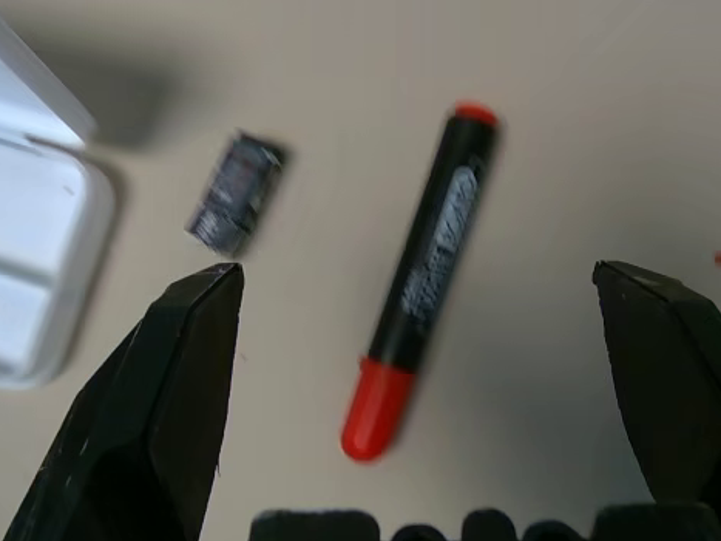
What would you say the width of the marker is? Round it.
2 centimetres.
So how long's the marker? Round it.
13 centimetres.
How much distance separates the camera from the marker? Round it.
20 centimetres.
